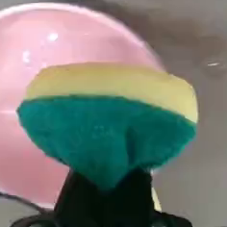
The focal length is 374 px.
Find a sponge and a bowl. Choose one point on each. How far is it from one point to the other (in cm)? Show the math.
Sponge: pixel (109, 119), depth ≈ 13.3 cm
Bowl: pixel (6, 93), depth ≈ 24.8 cm
Gap across the image ≈ 7.6 cm
Depth gap = 24.8 - 13.3 = 11.5 cm
Total distance = √(gap across the image² + depth gap²) = √(7.6² + 11.5²) = 13.8 cm
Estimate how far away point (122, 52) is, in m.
0.236
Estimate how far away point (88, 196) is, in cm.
12.3
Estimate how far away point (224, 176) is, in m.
0.294
